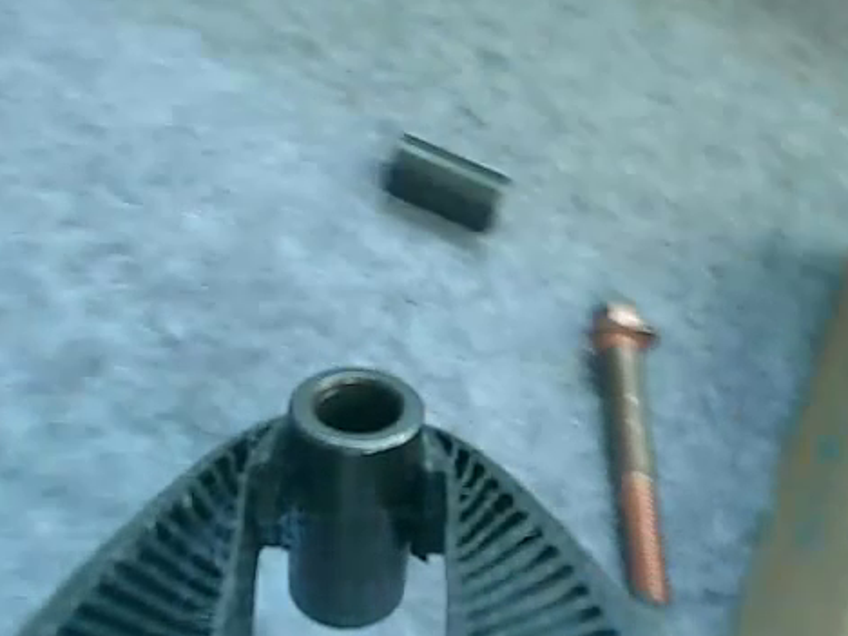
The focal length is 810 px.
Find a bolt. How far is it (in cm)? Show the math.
Location: (622, 336)
Opposite edges: (622, 302), (637, 594)
Span in pixels = √((637 - 622)² + (594 - 302)²) = 292 px
Physical span ≈ 7.3 cm
Distance from the camera = focal length · physical span / span in pixels = 810 · 7.3 / 292 = 20.2 cm
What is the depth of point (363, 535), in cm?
11.3
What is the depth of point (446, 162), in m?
0.237
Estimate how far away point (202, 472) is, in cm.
10.7
